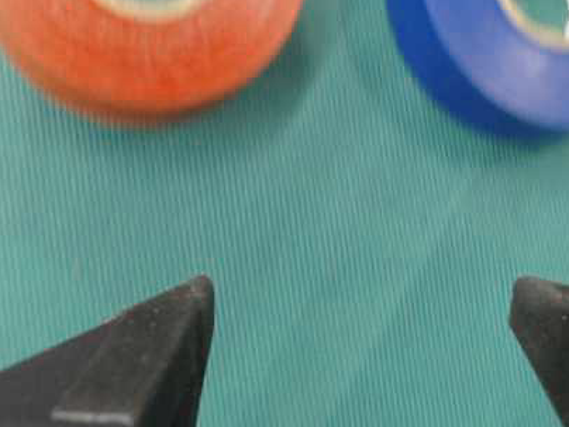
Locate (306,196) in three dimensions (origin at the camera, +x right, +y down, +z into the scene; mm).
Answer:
(5, -4, 223)

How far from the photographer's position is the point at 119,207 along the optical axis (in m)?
0.21

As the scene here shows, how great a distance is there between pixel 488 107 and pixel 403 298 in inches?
1.96

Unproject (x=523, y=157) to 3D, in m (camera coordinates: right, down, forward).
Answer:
(0.062, -0.014, 0.243)

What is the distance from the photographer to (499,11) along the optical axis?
0.740 ft

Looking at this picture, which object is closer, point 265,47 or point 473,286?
point 265,47

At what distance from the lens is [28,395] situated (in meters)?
0.09

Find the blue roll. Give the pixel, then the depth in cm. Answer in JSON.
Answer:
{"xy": [541, 13], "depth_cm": 25.1}

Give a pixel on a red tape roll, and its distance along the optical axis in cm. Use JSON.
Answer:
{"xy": [140, 4], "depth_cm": 20.0}

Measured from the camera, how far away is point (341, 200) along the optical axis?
0.23 m

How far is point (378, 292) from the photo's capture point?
8.82 inches

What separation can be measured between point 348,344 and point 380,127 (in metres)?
0.06

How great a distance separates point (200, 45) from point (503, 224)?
0.299ft

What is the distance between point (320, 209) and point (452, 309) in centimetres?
4.2

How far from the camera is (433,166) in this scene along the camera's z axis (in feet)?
0.77

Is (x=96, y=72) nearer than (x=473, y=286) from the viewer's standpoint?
Yes

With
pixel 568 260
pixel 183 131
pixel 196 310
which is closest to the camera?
pixel 196 310

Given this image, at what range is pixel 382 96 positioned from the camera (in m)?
0.23

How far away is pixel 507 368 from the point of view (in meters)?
0.23
